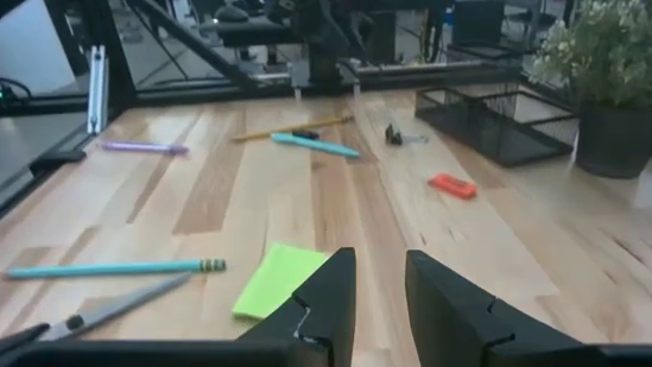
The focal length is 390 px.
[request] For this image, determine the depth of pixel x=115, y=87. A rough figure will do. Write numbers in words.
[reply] six hundred eighty-seven millimetres
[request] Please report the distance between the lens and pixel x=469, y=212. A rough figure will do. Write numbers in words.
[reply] three hundred sixty-four millimetres
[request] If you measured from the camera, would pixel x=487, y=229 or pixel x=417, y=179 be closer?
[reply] pixel x=487, y=229
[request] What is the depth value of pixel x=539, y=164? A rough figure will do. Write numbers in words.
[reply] four hundred thirty-eight millimetres
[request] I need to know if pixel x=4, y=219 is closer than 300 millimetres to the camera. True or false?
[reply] false
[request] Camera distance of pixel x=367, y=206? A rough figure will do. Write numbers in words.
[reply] three hundred eighty-four millimetres
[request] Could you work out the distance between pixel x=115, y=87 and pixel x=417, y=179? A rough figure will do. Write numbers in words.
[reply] five hundred fifty-six millimetres
